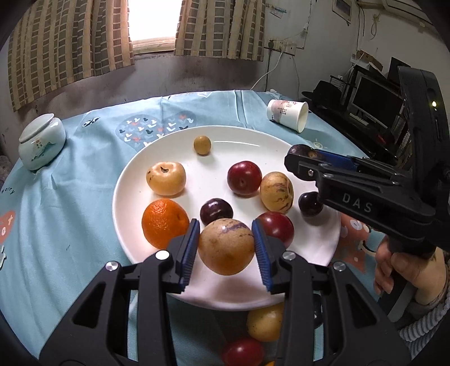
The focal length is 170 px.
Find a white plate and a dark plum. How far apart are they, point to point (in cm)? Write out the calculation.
White plate: pixel (241, 291), depth: about 11.8 cm
Dark plum: pixel (216, 209), depth: about 15.9 cm
Gap across the image: about 6.7 cm
Depth gap = 15.9 - 11.8 = 4.1 cm
Distance = sqrt(gap across the image^2 + depth gap^2) = sqrt(6.7^2 + 4.1^2) = 7.9 cm
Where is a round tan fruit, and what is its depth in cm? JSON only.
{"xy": [166, 178], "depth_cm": 17.6}
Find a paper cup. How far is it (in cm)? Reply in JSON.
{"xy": [291, 115], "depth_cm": 32.8}
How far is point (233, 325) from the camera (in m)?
0.103
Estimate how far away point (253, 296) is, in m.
0.108
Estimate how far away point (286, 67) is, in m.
0.919
